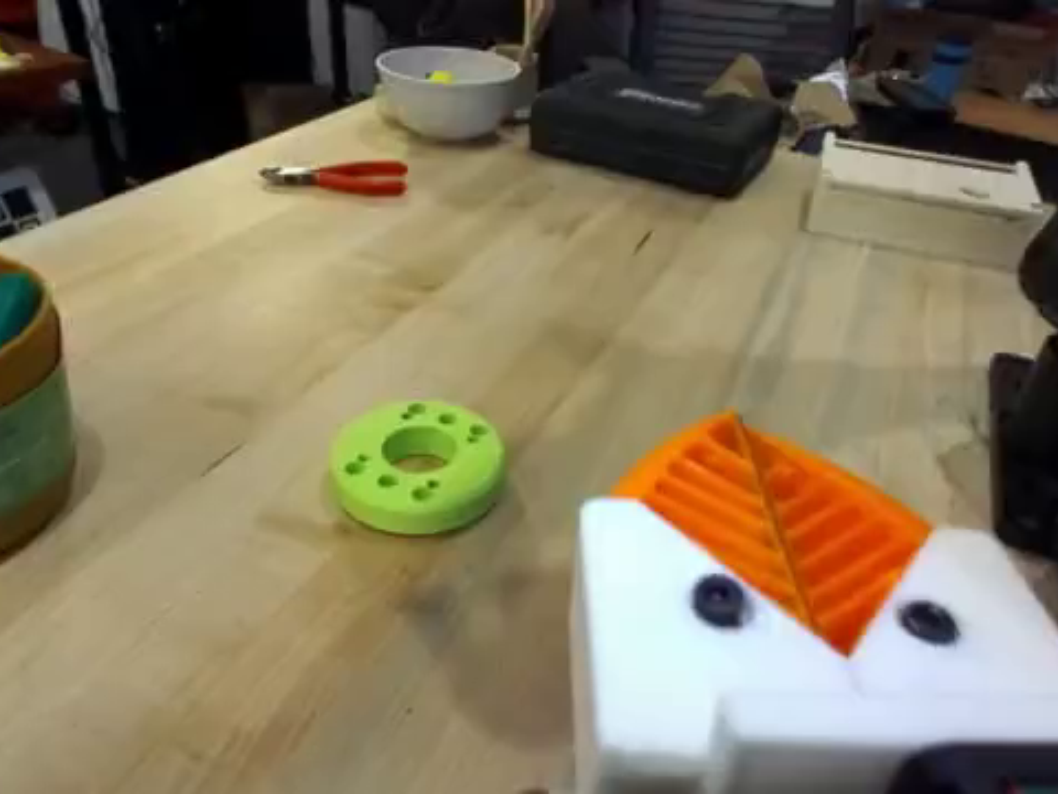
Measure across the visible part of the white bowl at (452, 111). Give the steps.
Physical size ≈ 12.9 cm
Edge pixels: (386, 93), (512, 93)
Size in the image = 512 - 386 = 126 px
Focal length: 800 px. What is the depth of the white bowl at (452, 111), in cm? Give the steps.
Depth = focal length * physical size / size in the image = 800 * 12.9 / 126 = 81.9 cm
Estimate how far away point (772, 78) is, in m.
1.725
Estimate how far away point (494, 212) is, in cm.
71.8
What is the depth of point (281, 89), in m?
2.470
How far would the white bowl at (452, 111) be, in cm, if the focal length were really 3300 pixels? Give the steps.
Depth = focal length * physical size / size in the image = 3300 * 12.9 / 126 = 337.9 cm
